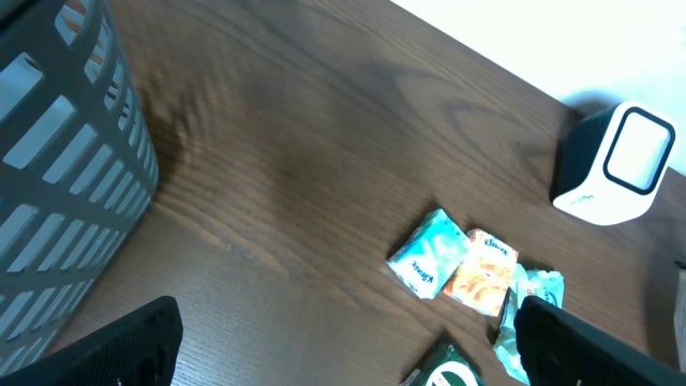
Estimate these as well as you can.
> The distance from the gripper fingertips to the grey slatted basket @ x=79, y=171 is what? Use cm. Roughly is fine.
15 centimetres
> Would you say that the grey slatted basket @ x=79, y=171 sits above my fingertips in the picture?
yes
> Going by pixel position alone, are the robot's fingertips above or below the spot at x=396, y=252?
below
